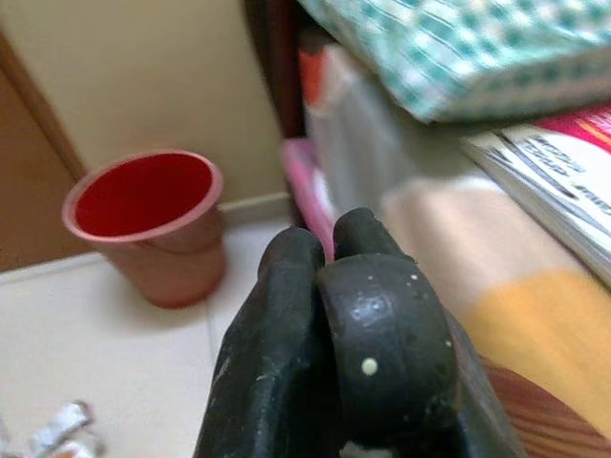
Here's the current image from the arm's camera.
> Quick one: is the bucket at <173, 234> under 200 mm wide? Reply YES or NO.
NO
